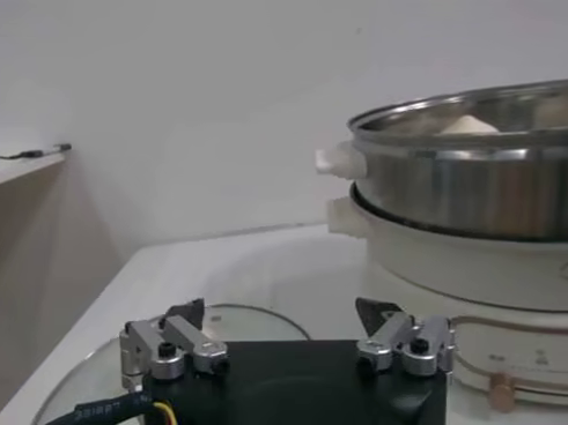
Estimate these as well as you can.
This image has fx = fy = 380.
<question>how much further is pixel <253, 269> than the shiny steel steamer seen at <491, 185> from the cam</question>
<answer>About 341 millimetres</answer>
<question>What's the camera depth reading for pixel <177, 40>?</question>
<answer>About 632 millimetres</answer>
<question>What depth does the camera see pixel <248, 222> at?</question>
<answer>About 738 millimetres</answer>
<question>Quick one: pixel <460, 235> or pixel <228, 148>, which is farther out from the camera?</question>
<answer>Pixel <228, 148></answer>
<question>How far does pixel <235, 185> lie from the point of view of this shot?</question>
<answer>About 714 millimetres</answer>
